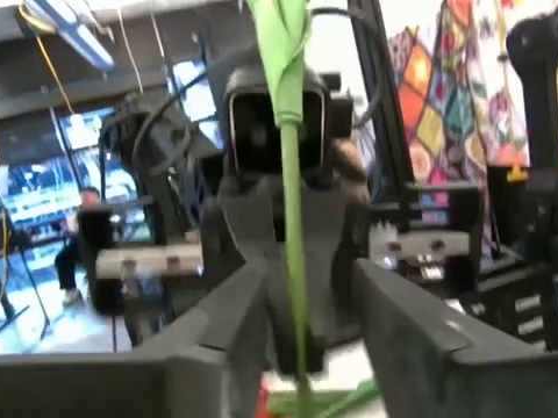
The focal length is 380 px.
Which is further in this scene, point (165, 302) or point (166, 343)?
point (165, 302)

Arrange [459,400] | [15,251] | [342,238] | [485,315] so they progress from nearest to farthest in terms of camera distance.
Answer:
[459,400] → [342,238] → [485,315] → [15,251]

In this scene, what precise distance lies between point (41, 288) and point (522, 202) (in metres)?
4.160

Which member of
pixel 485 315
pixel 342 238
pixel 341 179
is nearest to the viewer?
pixel 342 238

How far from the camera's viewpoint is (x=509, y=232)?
241.1 centimetres

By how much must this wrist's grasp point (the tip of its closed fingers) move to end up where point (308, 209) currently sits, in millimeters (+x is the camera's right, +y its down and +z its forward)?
(2, -20, 43)

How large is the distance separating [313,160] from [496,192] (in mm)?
2638

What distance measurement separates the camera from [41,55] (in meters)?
3.903

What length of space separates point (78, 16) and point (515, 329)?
3.162 meters

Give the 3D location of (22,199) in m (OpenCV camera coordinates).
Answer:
(-2.510, -0.096, 3.642)

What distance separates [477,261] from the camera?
0.180 meters

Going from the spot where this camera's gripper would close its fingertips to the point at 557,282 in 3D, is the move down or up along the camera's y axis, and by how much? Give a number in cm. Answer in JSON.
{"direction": "down", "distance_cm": 10.2}

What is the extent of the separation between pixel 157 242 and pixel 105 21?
470.5cm

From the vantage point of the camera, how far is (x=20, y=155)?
3.853m

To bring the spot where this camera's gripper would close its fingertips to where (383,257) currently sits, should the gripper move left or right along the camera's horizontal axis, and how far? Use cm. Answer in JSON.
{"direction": "right", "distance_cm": 4.0}

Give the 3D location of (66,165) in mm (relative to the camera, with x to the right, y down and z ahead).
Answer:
(-2256, -463, 3971)

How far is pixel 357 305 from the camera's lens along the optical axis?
0.330 ft

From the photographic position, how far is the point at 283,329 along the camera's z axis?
4.27 inches

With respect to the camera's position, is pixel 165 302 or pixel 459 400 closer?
pixel 459 400

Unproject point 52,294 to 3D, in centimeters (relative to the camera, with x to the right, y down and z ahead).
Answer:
(-224.5, 84.9, 368.9)

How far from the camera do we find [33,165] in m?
3.879

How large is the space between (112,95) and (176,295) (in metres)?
4.459

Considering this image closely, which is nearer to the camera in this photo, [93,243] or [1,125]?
[93,243]

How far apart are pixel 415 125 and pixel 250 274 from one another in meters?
3.153

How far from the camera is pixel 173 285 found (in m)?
0.177

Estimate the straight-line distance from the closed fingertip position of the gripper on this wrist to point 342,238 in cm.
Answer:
3.1

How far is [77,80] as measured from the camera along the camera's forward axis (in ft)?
13.046
